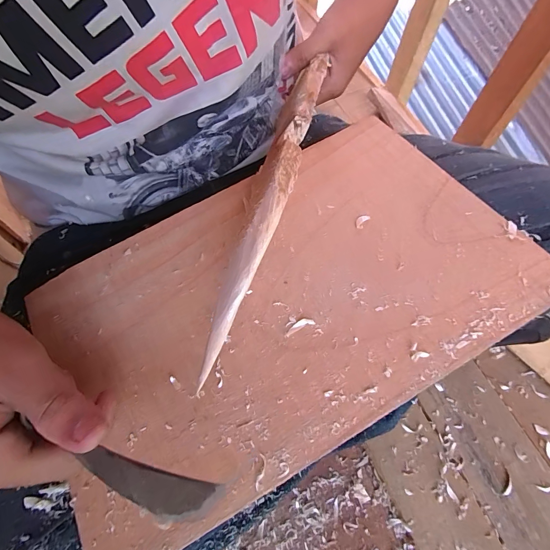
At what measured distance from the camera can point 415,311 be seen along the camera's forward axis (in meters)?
0.221

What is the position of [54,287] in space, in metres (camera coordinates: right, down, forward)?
(-0.166, 0.010, 0.244)

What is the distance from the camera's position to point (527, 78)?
47.1cm

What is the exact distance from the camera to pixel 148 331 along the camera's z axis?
225 mm

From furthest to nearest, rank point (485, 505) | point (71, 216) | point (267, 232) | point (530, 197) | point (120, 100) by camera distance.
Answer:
1. point (485, 505)
2. point (71, 216)
3. point (530, 197)
4. point (120, 100)
5. point (267, 232)

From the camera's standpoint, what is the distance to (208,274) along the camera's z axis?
9.61 inches

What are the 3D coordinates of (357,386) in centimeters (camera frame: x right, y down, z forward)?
(4.8, 6.7, 20.0)

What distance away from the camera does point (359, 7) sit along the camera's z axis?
0.310m

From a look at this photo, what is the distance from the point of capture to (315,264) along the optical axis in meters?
0.243

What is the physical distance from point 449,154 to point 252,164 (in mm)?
183

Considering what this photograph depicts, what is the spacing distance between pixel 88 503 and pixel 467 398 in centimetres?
41.5

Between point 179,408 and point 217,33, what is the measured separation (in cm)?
23.8

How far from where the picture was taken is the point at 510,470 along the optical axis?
0.382m

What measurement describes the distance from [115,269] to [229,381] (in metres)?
0.124

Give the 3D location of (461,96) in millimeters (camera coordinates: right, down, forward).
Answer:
(952, -914, 1840)

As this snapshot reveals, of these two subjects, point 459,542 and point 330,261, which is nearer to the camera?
point 330,261

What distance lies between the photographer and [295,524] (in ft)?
1.152

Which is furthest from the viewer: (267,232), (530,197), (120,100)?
(530,197)

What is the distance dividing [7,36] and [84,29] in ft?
0.120

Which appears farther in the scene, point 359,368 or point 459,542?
point 459,542

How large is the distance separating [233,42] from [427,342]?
0.228 meters

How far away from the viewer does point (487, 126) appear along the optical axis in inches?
20.94

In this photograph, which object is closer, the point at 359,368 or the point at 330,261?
the point at 359,368
